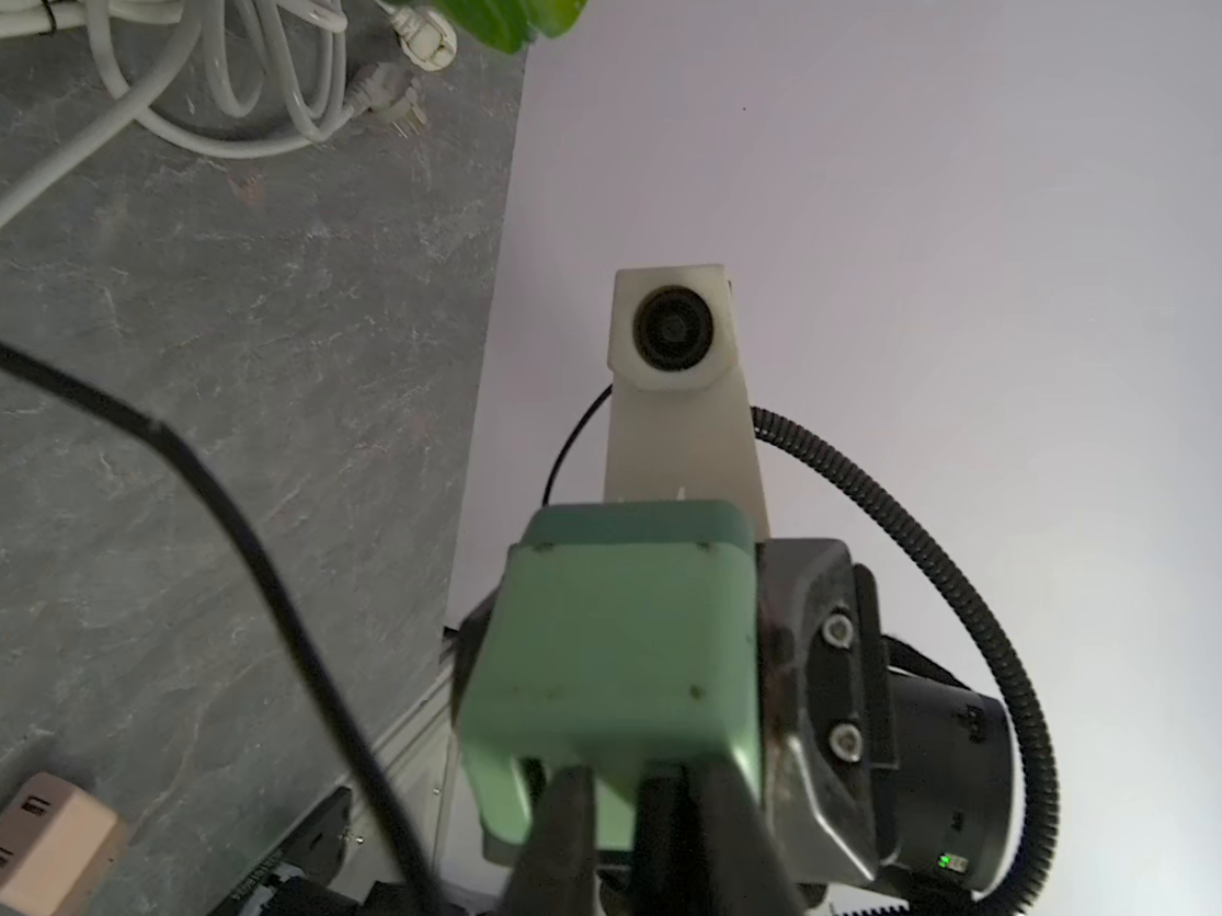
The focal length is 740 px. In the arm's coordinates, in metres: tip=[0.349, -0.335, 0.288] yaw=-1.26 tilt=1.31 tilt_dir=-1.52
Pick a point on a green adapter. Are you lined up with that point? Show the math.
Green adapter: at (614, 633)
Going straight down, the gripper lands at: (627, 801)
Gap right in the picture ≈ 0.014 m
Gap up in the picture ≈ 0.011 m
Picture right, in the arm's axes = (cos(yaw), sin(yaw)) = (cos(-1.26), sin(-1.26)) = (0.306, -0.952)
Picture up, in the arm's axes = (-sin(yaw), cos(yaw)) = (0.952, 0.306)
Move = gap right × picture right + gap up × picture up = 0.014 × (0.306, -0.952) + 0.011 × (0.952, 0.306) = (0.015, -0.010) m
Target = tip + move = (0.349, -0.335) + (0.015, -0.010) = (0.364, -0.345) m
Distance to move = √(0.015² + (-0.010)²) = 0.018 m
Lined up (within 0.02 m)? 0.018 < 0.02, so yes
